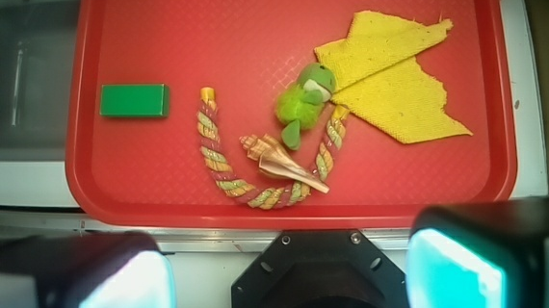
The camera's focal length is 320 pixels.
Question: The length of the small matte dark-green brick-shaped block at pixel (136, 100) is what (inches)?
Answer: The overall length of the small matte dark-green brick-shaped block at pixel (136, 100) works out to 2.5 in.

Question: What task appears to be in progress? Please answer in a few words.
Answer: Picking up objects from a tray

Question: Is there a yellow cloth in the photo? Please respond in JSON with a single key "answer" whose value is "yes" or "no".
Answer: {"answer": "yes"}

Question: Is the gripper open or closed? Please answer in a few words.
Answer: The gripper is open.

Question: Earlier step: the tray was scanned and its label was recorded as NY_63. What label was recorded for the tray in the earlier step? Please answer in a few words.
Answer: NY_63

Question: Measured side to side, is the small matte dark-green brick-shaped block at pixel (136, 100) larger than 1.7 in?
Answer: No.

